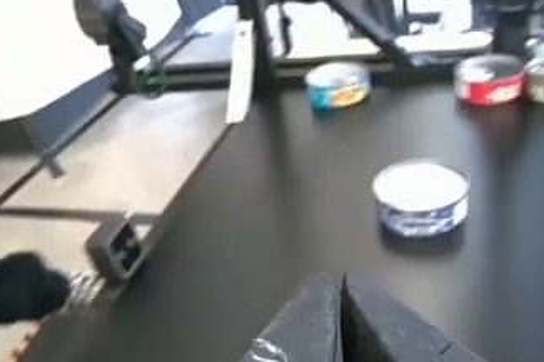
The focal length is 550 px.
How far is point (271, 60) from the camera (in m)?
0.817
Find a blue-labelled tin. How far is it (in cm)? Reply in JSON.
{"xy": [339, 79], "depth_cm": 71.3}
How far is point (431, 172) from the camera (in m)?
0.505
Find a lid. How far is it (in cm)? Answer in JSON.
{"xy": [418, 186], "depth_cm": 49.4}
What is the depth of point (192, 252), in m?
0.514
